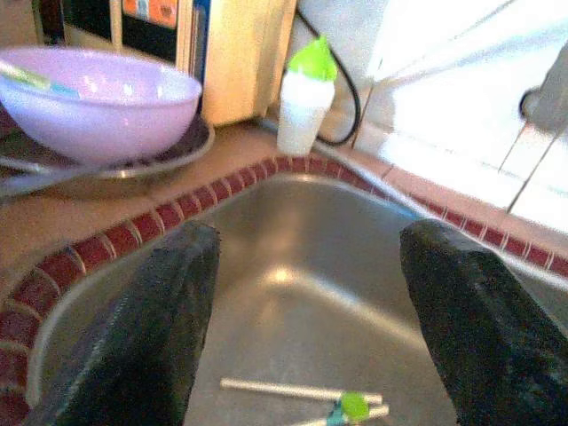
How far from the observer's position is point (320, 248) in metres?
0.401

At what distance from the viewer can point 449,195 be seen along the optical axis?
1.298 ft

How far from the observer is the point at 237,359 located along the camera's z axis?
1.117 feet

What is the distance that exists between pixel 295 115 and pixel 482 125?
0.203 m

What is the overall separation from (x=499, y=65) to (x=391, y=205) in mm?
177

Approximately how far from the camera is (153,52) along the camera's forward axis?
342 millimetres

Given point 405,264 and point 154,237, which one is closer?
point 405,264

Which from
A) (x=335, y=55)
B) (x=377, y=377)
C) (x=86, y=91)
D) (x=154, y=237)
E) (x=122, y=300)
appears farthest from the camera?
(x=335, y=55)

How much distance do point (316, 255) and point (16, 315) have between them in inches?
11.42

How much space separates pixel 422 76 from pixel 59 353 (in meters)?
0.404

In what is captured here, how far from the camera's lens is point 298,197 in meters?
0.376

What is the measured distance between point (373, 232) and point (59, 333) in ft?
0.941

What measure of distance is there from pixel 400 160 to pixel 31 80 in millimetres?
366

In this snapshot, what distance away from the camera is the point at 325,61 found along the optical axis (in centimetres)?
34.2

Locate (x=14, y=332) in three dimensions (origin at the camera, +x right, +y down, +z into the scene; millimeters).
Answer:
(-118, 54, 156)

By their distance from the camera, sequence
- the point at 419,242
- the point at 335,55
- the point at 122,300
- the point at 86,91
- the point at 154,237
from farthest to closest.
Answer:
1. the point at 335,55
2. the point at 86,91
3. the point at 154,237
4. the point at 419,242
5. the point at 122,300

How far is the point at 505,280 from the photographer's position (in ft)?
0.219

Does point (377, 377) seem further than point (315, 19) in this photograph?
No

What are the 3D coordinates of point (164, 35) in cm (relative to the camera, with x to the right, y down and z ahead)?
(-11.0, -16.1, 32.9)

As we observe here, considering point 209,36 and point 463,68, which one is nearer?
point 209,36

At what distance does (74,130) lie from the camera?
22.7cm

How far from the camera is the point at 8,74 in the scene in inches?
8.19

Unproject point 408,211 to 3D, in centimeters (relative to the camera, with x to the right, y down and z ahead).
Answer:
(12.5, 0.3, 35.4)
